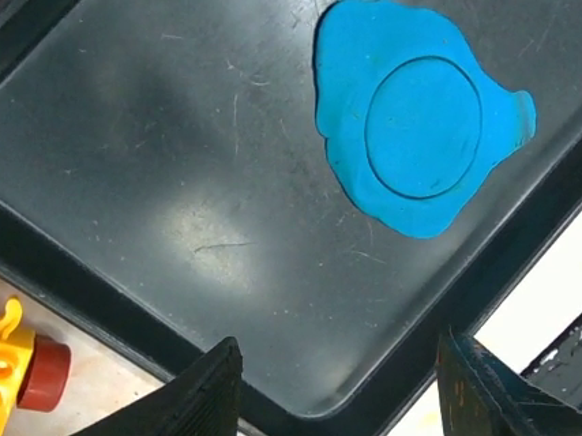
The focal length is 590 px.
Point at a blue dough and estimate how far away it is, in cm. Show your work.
Pixel: (421, 123)
Opposite edges: (336, 173), (464, 37)
Apparent size = √((464 − 336)² + (173 − 37)²) = 187 px
True size ≈ 8.8 cm
Distance from the camera = focal length × true size / apparent size = 590 × 8.8 / 187 = 27.8 cm
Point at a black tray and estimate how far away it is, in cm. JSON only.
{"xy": [112, 160], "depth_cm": 22.6}
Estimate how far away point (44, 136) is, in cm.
21.3
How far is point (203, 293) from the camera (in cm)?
25.9
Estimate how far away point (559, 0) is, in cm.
29.2
